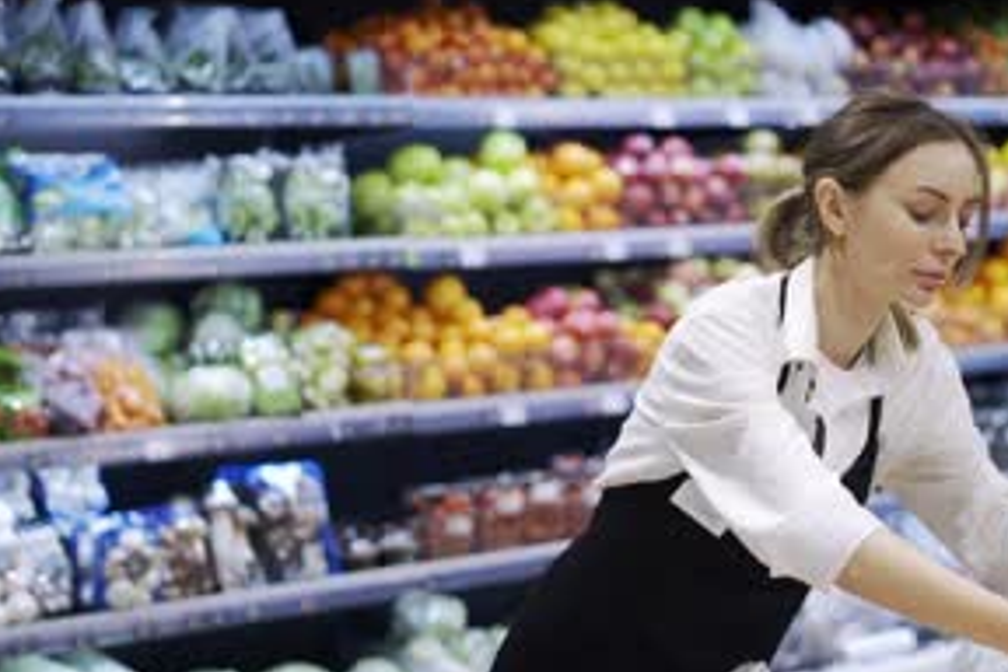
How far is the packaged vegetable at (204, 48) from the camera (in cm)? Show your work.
Edge pixels: (201, 6), (201, 93)
Physical span ≈ 19.7 cm
Span in the image = 93 - 6 = 87 px
Focal length ≈ 2140 px
Depth = focal length × physical span / span in the image = 2140 × 19.7 / 87 = 484.6 cm
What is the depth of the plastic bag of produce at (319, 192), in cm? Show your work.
Edge pixels: (316, 147), (315, 240)
Physical span ≈ 21.7 cm
Span in the image = √((316 - 315)² + (240 - 147)²) = 93 px
Depth = focal length × physical span / span in the image = 2140 × 21.7 / 93 = 499.3 cm
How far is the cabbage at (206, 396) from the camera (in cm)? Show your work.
Edge pixels: (169, 392), (253, 392)
Physical span ≈ 18.9 cm
Span in the image = 253 - 169 = 84 px
Depth = focal length × physical span / span in the image = 2140 × 18.9 / 84 = 481.5 cm
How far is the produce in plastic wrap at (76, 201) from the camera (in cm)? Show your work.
Edge pixels: (20, 198), (131, 198)
Physical span ≈ 23.9 cm
Span in the image = 131 - 20 = 111 px
Depth = focal length × physical span / span in the image = 2140 × 23.9 / 111 = 460.8 cm
